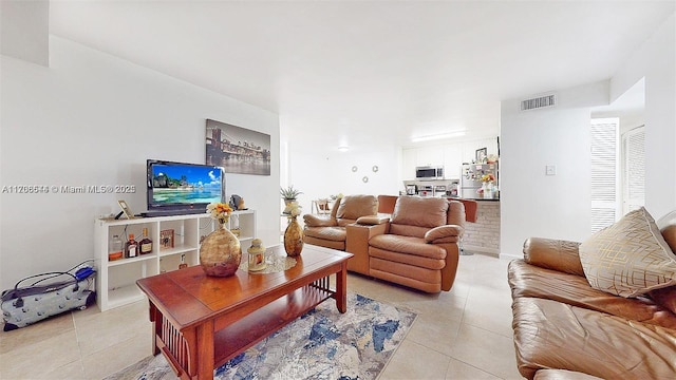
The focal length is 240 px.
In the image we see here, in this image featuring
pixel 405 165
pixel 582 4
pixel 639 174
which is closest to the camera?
pixel 582 4

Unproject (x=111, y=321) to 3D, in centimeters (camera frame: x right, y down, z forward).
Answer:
(-171, 99, 180)

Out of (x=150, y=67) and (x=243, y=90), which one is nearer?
(x=150, y=67)

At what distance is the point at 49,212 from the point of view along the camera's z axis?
1.97m

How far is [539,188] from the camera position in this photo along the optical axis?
3195mm

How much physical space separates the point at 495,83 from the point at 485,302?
245 cm

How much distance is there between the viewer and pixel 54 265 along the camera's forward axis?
199 centimetres

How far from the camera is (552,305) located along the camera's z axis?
1178 millimetres

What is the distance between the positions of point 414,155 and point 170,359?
6594 mm

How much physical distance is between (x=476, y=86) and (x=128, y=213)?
12.9 feet

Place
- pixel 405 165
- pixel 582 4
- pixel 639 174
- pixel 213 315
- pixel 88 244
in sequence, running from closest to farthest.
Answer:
1. pixel 213 315
2. pixel 582 4
3. pixel 88 244
4. pixel 639 174
5. pixel 405 165

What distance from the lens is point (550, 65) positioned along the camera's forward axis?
246 centimetres

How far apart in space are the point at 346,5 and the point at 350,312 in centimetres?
227

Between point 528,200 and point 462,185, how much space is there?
8.23 feet

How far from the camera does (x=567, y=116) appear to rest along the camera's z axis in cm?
303

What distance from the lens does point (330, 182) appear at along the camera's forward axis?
8180mm

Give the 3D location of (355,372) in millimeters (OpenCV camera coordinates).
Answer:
(96, 1001, 1310)

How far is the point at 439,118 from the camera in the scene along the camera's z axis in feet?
14.0

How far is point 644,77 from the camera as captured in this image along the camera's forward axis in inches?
82.8

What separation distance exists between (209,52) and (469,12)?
2176mm

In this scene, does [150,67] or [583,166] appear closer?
[150,67]

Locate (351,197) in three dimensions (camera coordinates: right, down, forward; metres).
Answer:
(0.20, 0.12, 3.57)

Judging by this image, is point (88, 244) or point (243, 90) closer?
point (88, 244)
